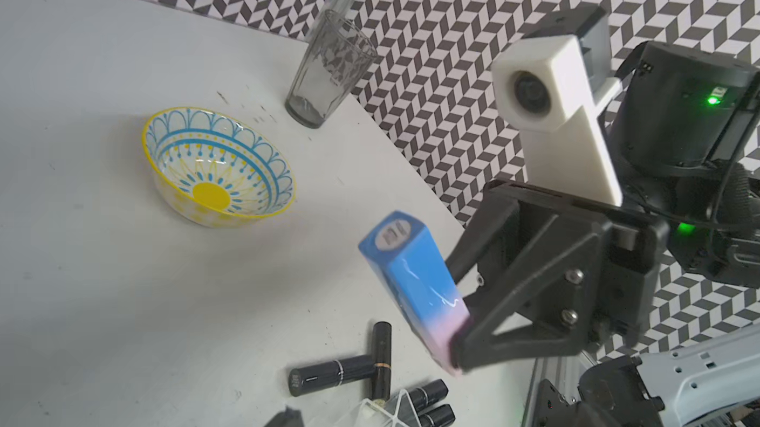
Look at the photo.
Operator: How far is the patterned bowl at pixel column 168, row 185 in front of your fingers, counting only the gripper's forward direction (cm)? Format: JSON
Robot: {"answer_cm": 19.6}
Operator: How far do the fingertips need to slide left or right to match up with the patterned bowl at pixel column 168, row 185 (cm)? Format: JSON Use signs: + is left.
Robot: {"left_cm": 20.0}
